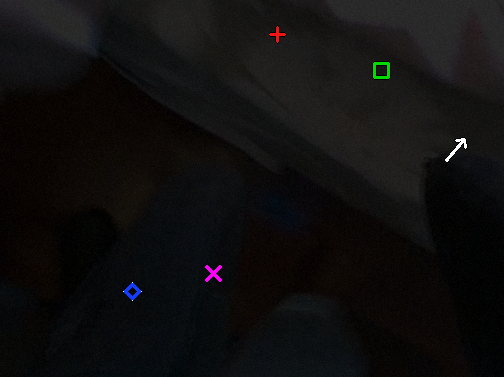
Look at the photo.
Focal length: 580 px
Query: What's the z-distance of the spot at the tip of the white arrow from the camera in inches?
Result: about 10 inches
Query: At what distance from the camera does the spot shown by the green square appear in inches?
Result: about 10 inches
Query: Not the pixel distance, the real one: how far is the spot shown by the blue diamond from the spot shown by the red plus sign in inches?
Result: about 9 inches
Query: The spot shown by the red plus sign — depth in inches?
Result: about 11 inches
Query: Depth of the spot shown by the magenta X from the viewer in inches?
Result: about 3 inches
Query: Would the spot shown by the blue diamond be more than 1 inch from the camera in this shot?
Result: yes
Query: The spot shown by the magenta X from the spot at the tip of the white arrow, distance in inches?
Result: about 8 inches
